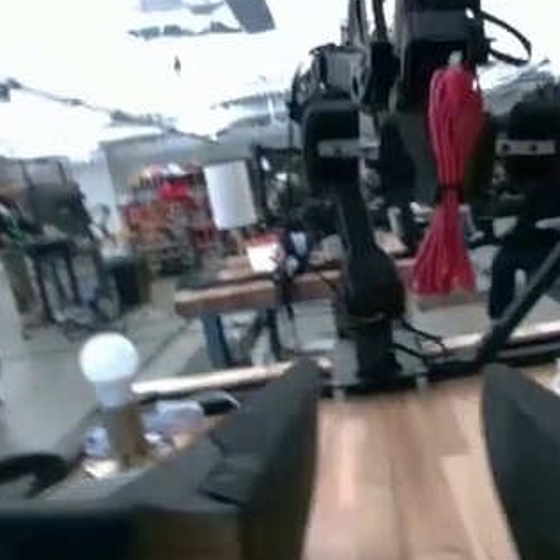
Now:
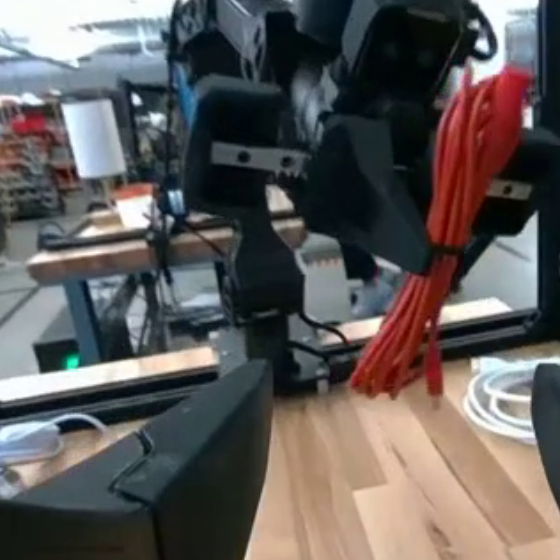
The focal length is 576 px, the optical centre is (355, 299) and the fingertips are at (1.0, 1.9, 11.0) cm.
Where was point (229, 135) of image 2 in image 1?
[328, 135]
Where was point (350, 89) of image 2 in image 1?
[403, 94]
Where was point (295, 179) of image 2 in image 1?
[371, 164]
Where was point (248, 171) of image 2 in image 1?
[343, 159]
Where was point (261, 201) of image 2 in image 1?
[352, 183]
